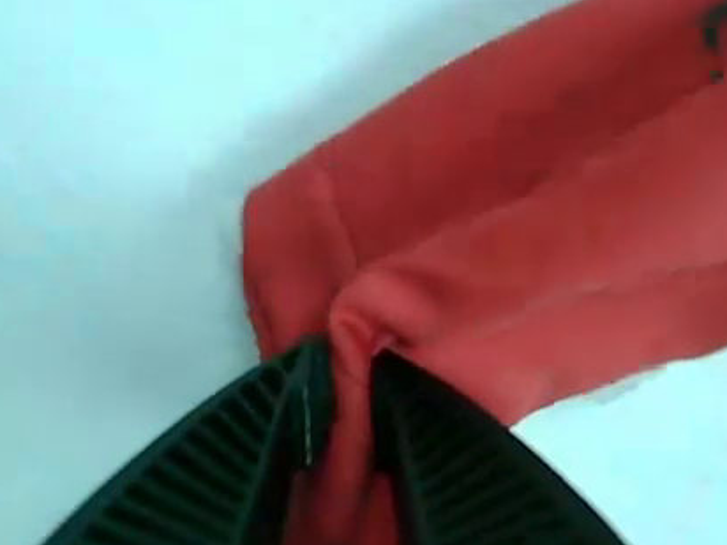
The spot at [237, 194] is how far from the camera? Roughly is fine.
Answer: 16 centimeters
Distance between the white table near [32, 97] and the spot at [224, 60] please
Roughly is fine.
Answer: 4 centimeters
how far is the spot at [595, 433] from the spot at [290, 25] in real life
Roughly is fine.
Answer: 11 centimeters
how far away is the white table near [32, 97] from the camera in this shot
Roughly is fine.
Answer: 15 centimeters
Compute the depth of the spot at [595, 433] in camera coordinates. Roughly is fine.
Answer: 18 centimeters
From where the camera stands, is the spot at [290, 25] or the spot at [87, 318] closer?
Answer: the spot at [290, 25]
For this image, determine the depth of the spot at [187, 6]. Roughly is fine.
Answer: 14 centimeters
